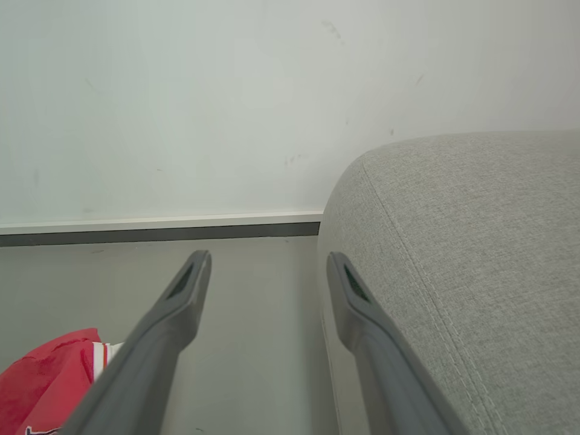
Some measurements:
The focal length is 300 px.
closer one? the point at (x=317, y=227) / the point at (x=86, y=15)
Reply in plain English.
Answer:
Weighing the point at (x=317, y=227) against the point at (x=86, y=15) for camera distance, the nearer is the point at (x=86, y=15).
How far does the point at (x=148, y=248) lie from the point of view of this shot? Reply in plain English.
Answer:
As far as I can tell, the point at (x=148, y=248) is 27.1 in from the camera.
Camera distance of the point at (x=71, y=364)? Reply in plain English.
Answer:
From where the picture was taken, the point at (x=71, y=364) is about 10.6 in away.
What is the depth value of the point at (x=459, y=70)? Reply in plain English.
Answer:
Along the camera's viewing axis, the point at (x=459, y=70) is 20.6 in out.
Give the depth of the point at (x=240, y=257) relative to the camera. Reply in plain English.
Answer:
Looking through the camera, the point at (x=240, y=257) is about 26.0 in away.
